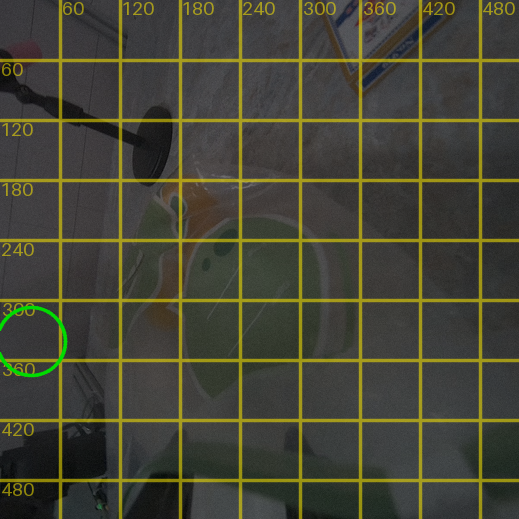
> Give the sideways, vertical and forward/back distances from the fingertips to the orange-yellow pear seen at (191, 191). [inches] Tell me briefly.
Looks like 2.2 inches left, 0.6 inches up and 11.1 inches forward.
